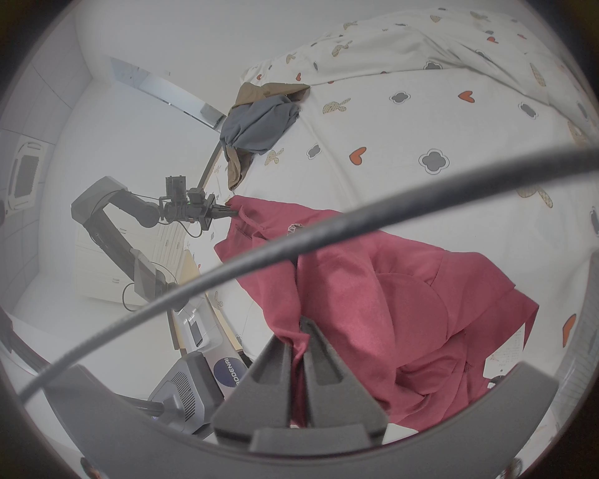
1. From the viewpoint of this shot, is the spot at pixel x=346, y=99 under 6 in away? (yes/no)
No.
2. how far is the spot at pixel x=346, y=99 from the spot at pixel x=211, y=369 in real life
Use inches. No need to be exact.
29
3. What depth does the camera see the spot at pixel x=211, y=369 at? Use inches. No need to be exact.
10
